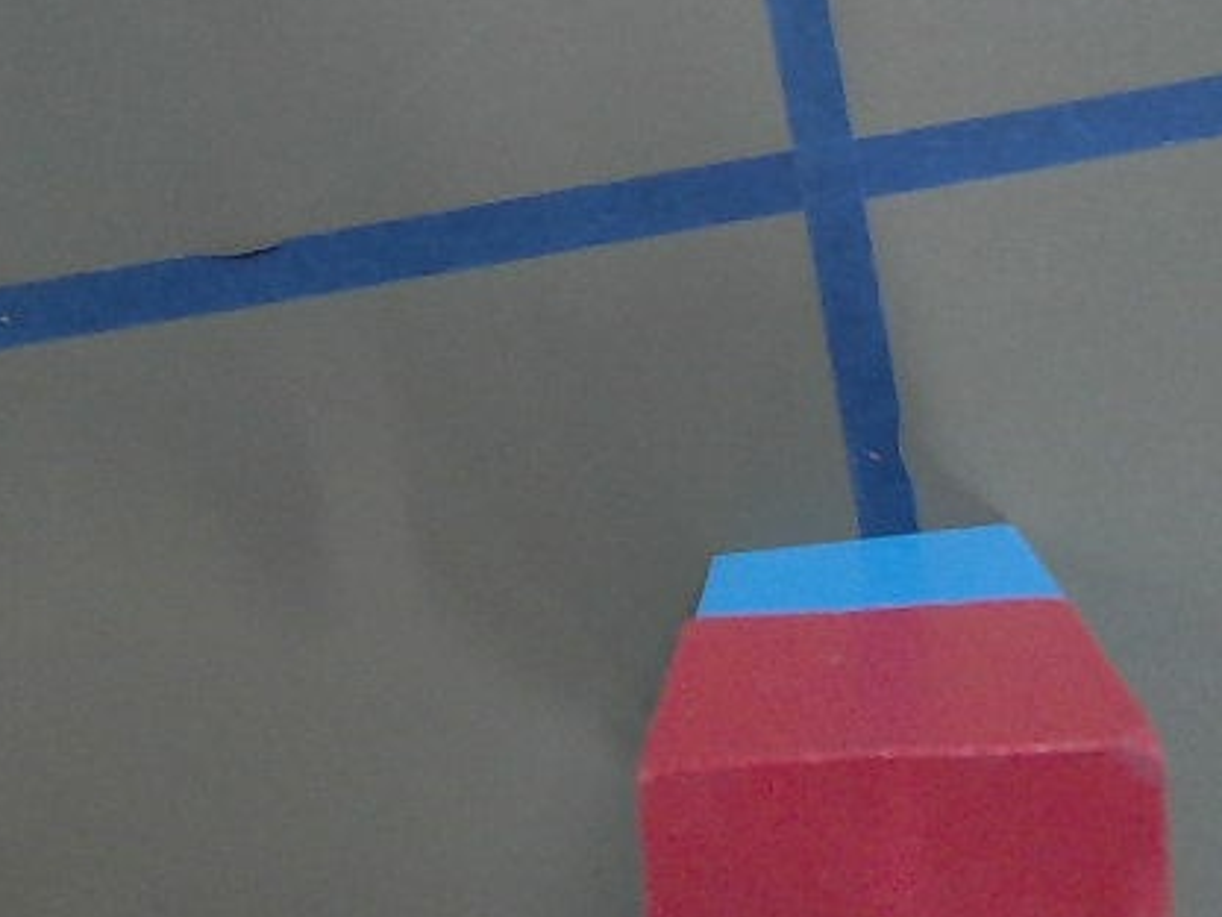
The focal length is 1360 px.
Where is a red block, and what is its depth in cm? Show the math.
Position in the image: (920, 786)
Endpoints: (641, 781), (1164, 781)
Span in the image = 1164 − 641 = 523 px
Real span ≈ 5.0 cm
Depth = focal length × real span ÷ span in the image = 1360 × 5.0 ÷ 523 = 13.0 cm
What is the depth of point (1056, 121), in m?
0.225
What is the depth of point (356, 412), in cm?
22.5
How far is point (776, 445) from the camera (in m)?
0.226
